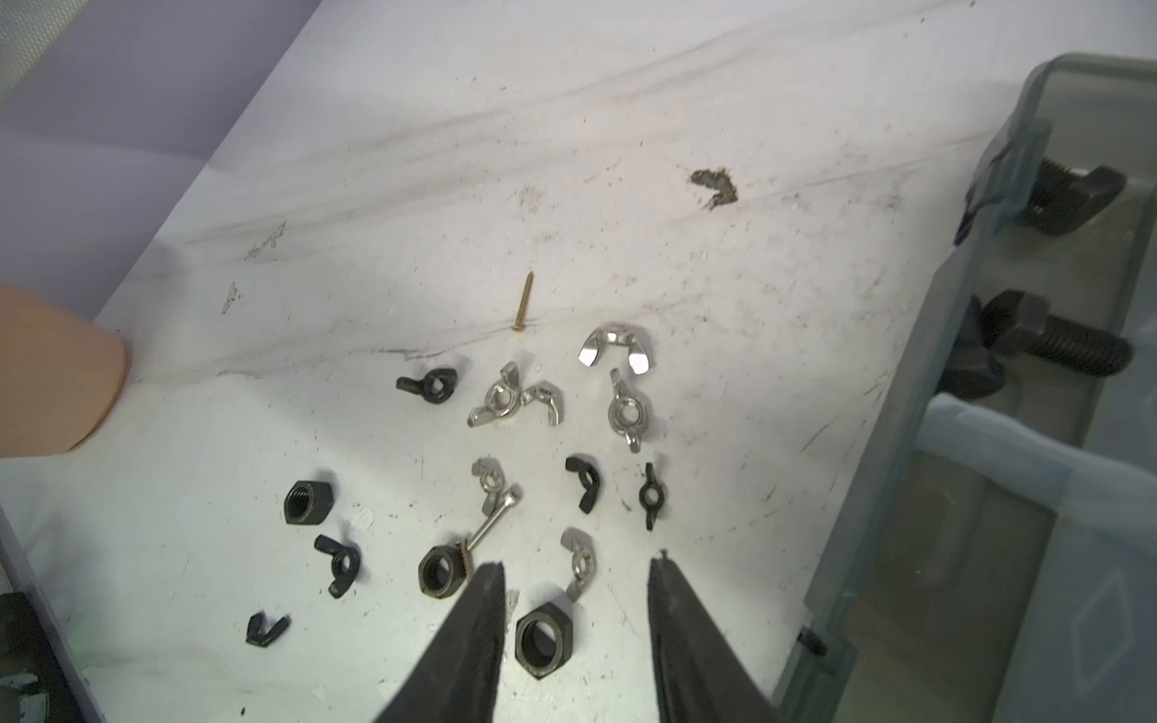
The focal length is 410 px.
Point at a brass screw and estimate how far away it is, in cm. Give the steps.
Position in the image: (520, 317)
Opposite edges: (516, 331), (533, 274)
Apparent size = sqrt((533 - 516)^2 + (331 - 274)^2) = 59 px
True size ≈ 3.7 cm
Depth = focal length * true size / apparent size = 410 * 3.7 / 59 = 25.7 cm
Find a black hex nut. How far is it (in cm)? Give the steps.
Position in the image: (311, 495)
Opposite edges: (284, 502), (333, 502)
Apparent size = 333 - 284 = 49 px
True size ≈ 2.9 cm
Depth = focal length * true size / apparent size = 410 * 2.9 / 49 = 24.3 cm
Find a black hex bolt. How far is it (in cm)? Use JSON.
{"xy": [1022, 327], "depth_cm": 15.1}
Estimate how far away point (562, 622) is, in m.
0.18
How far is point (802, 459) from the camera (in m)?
0.18
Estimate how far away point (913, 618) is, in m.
0.15
